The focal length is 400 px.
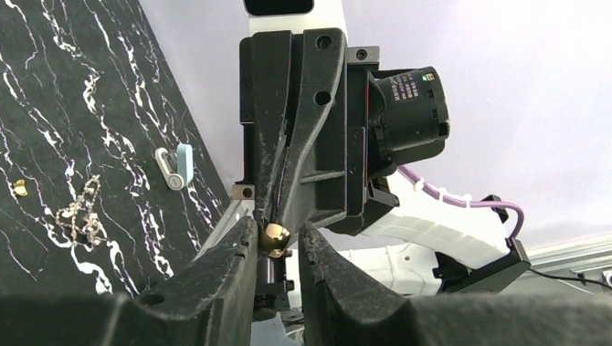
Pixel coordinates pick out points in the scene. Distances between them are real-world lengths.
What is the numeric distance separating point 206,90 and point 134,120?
0.210 metres

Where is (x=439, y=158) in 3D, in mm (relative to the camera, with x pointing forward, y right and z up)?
(753, 248, 27)

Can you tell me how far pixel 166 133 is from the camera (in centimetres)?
61.8

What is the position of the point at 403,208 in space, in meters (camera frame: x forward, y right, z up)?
(0.375, 0.090, -0.033)

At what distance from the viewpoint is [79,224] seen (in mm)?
397

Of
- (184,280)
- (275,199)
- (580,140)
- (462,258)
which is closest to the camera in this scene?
(184,280)

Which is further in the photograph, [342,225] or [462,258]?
[462,258]

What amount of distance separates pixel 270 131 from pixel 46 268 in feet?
0.968

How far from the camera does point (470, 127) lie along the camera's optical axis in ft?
2.385

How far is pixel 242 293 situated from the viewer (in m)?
0.099

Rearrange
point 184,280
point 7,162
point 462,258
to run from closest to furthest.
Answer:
point 184,280
point 7,162
point 462,258

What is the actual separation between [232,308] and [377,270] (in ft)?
1.466

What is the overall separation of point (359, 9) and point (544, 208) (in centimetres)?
51.4

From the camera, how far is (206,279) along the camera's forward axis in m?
0.085

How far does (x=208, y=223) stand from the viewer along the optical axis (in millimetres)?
665

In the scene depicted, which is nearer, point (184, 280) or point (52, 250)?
point (184, 280)

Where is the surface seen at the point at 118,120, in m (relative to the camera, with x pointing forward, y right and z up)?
(0.511, -0.250, 0.071)

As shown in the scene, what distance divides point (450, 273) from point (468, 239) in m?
0.076

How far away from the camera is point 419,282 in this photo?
495 millimetres

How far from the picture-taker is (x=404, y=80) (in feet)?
0.946

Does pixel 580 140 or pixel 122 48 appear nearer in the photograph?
pixel 122 48

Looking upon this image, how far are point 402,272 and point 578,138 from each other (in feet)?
1.515

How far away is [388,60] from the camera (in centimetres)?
69.2
